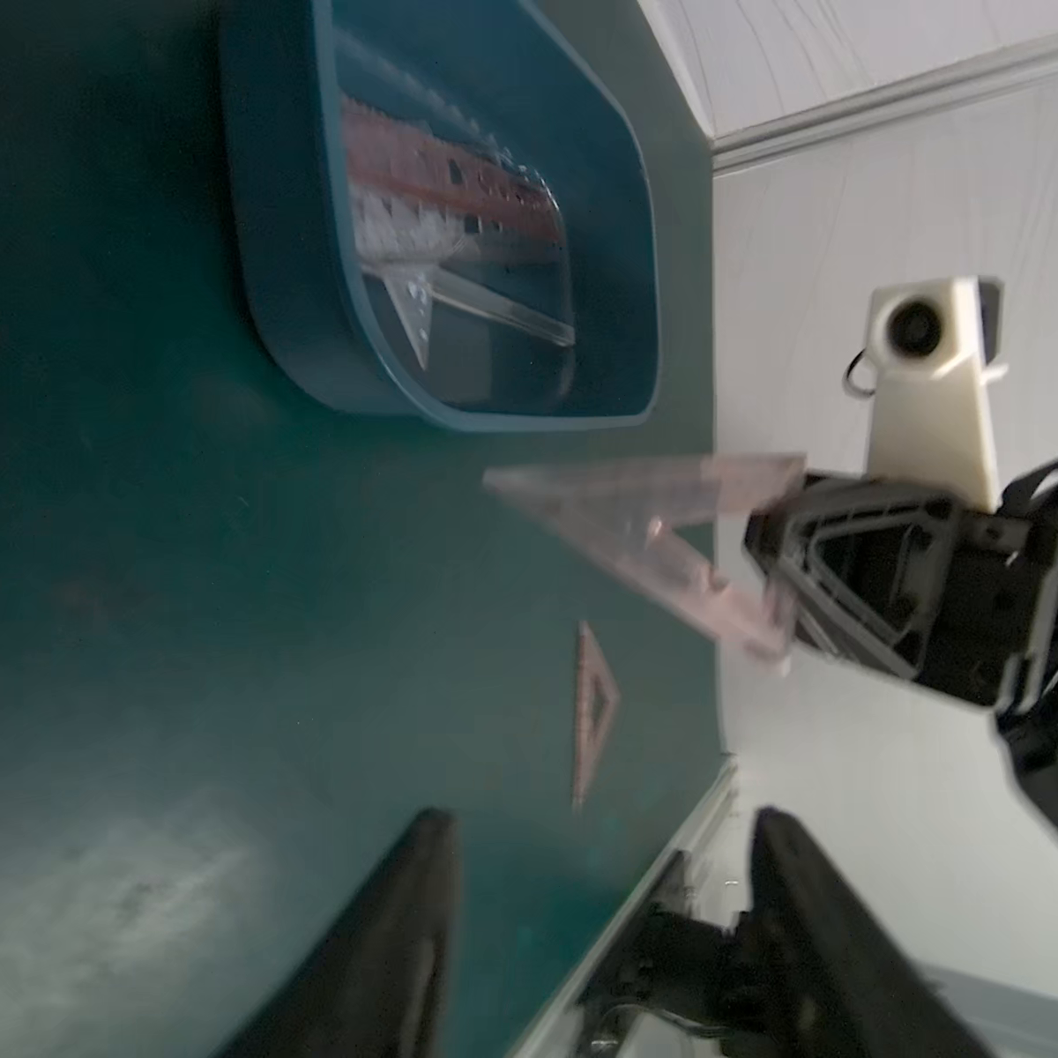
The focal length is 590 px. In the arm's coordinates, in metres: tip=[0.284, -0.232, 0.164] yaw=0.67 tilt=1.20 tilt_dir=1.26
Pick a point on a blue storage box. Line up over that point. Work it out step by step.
Blue storage box: at (442, 196)
Going straight down, the gripper lands at: (95, 735)
Gap right in the image ≈ 0.123 m
Gap up in the image ≈ 0.207 m
Image right, in the arm's axes = (cos(yaw), sin(yaw)) = (cos(0.67), sin(0.67)) = (0.784, 0.621)
Image up, in the arm's axes = (-sin(yaw), cos(yaw)) = (-0.621, 0.784)
Move = gap right * image right + gap up * image up = 0.123 * (0.784, 0.621) + 0.207 * (-0.621, 0.784) = (-0.032, 0.239) m
New position = tip + move = (0.284, -0.232) + (-0.032, 0.239) = (0.252, 0.007) m
Distance to move = sqrt((-0.032)^2 + 0.239^2) = 0.241 m
Lined up before moving (within 0.02 m)? 0.241 >= 0.02, so no
